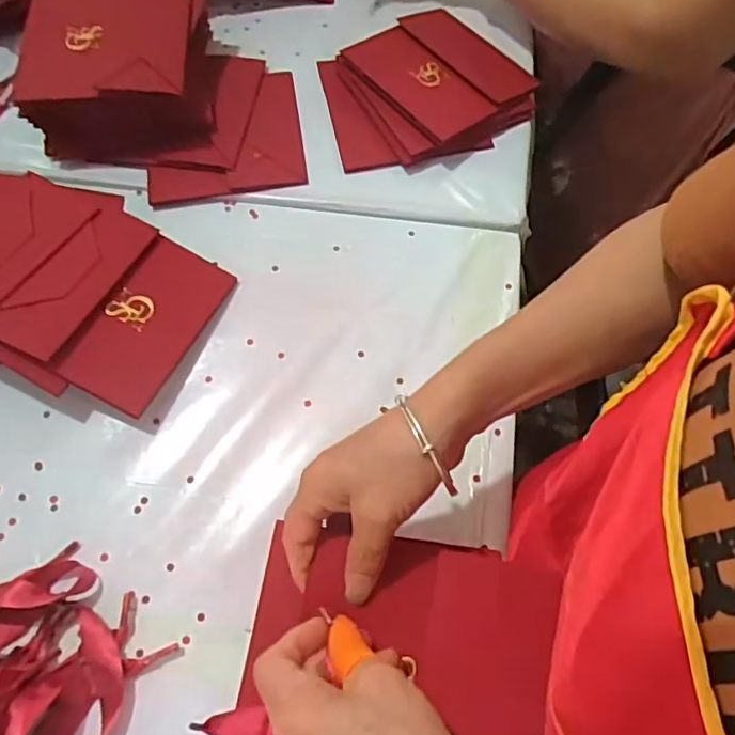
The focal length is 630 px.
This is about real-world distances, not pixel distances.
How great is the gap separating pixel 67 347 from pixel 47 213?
0.381 ft

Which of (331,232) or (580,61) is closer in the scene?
(331,232)

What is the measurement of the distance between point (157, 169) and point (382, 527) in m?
0.402

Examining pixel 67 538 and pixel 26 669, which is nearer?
pixel 26 669

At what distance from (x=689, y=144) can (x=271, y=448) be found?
53.2 cm

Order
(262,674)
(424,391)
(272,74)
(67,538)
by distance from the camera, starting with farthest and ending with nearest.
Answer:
(272,74) > (67,538) > (424,391) > (262,674)

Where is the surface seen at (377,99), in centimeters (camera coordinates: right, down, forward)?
(0.9, -24.3, 56.6)

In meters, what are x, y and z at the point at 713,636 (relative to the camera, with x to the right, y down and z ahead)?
(0.086, 0.067, 0.157)

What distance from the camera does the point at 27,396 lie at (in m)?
0.480

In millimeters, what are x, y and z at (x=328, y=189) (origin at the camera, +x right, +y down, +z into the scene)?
(-34, -157, 553)

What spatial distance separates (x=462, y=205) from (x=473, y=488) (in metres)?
0.248

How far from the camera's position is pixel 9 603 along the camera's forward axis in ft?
1.302

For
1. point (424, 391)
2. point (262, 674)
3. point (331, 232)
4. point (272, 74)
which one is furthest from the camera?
point (272, 74)

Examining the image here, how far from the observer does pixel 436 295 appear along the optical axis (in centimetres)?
51.7

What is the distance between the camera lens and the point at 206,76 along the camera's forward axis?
58.1 cm

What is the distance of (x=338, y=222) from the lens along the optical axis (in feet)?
1.788

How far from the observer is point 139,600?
0.421 m

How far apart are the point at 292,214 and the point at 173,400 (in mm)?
192

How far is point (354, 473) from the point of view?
32.0cm

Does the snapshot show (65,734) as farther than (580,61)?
No

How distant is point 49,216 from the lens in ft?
1.599

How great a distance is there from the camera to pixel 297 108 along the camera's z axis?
0.592 m

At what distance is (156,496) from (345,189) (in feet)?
0.981
